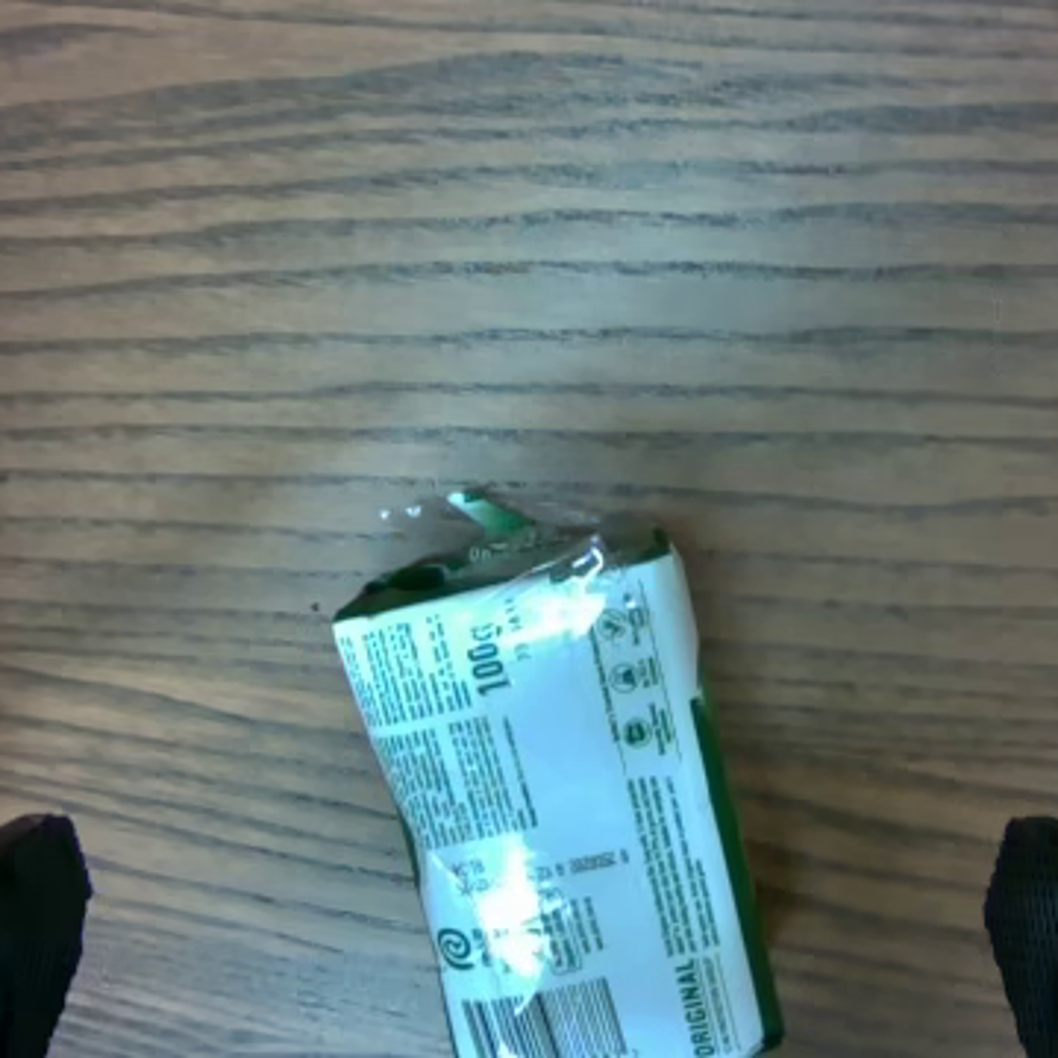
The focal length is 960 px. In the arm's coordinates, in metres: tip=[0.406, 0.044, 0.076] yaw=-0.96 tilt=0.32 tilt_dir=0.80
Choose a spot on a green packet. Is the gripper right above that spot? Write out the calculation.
Green packet: pixel (515, 645)
Where the gripper would land: (547, 711)
Offset right in the picture ≈ -0.005 m
Offset up in the picture ≈ 0.011 m
Picture right, in the arm's axes = (cos(yaw), sin(yaw)) = (cos(-0.96), sin(-0.96)) = (0.574, -0.819)
Picture up, in the arm's axes = (-sin(yaw), cos(yaw)) = (0.819, 0.574)
Move = offset right · picture right + offset up · picture up = -0.005 · (0.574, -0.819) + 0.011 · (0.819, 0.574) = (0.006, 0.010) m
Goal = tip + move = (0.406, 0.044) + (0.006, 0.010) = (0.412, 0.054) m
Length of the move = √(0.006² + 0.010²) = 0.012 m
Lined up (within 0.02 m)? 0.012 < 0.02, so yes
